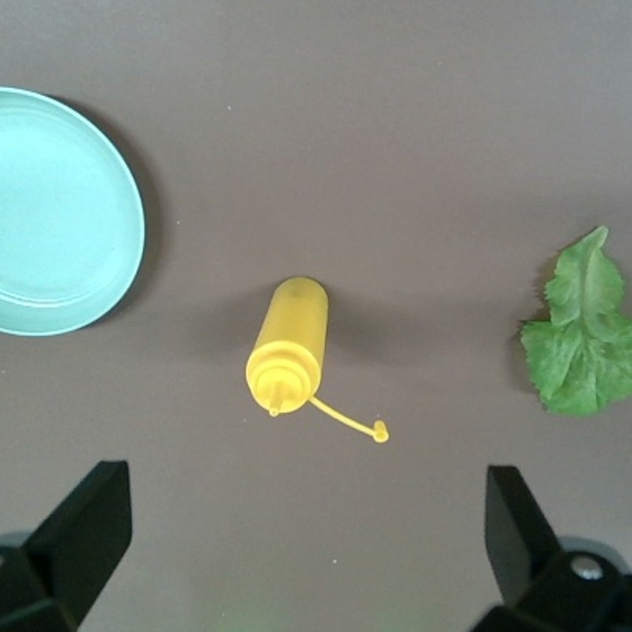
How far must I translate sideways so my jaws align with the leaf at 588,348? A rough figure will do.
Roughly 0.22 meters right.

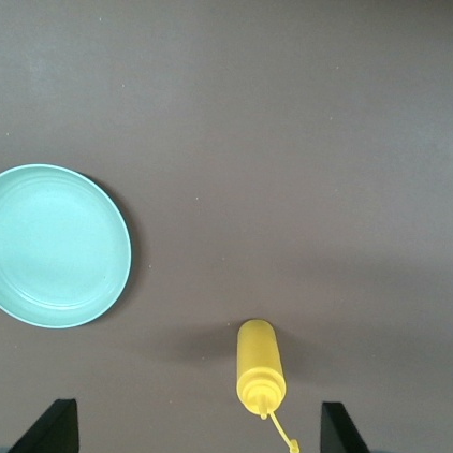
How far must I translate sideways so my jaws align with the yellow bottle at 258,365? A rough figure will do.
Roughly 0.04 meters right.

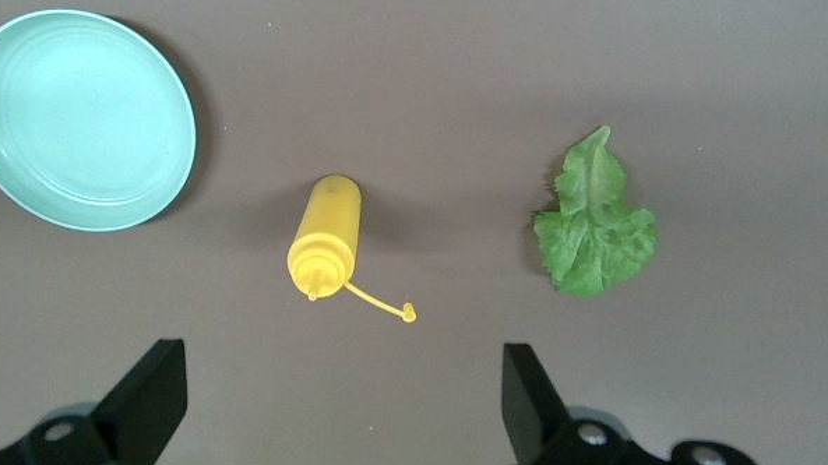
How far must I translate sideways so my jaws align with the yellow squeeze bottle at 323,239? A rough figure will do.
Roughly 0.03 meters left.

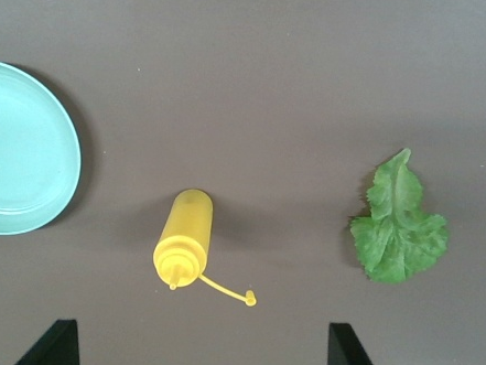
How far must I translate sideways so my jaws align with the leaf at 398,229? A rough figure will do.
Roughly 0.21 meters right.

